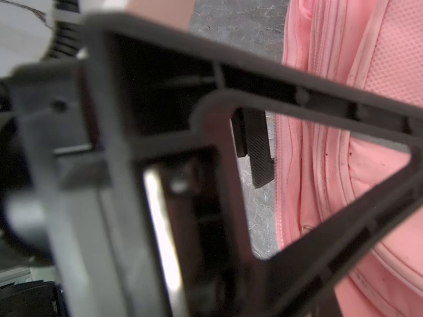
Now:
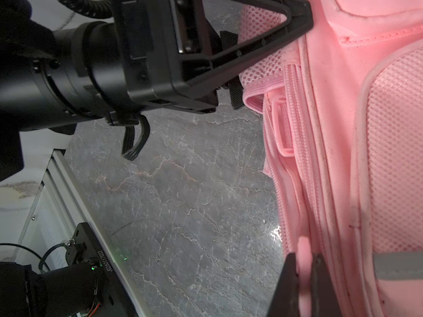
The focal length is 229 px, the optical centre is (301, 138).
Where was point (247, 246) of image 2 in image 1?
hidden
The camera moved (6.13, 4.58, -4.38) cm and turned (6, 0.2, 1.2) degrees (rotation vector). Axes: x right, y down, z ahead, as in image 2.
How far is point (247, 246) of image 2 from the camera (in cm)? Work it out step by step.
In image 1: hidden, so can't triangulate
Depth by eye ~ 25.5 cm
